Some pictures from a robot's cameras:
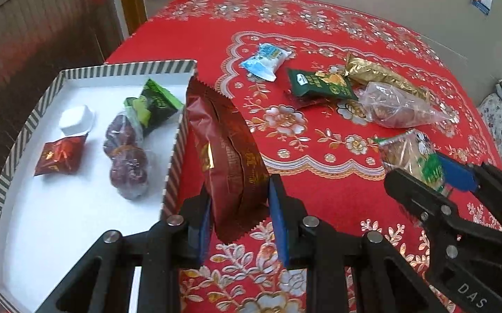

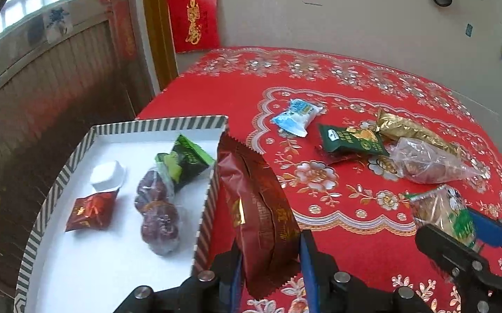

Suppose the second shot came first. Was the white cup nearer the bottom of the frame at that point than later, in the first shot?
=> yes
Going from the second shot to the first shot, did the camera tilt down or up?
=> down
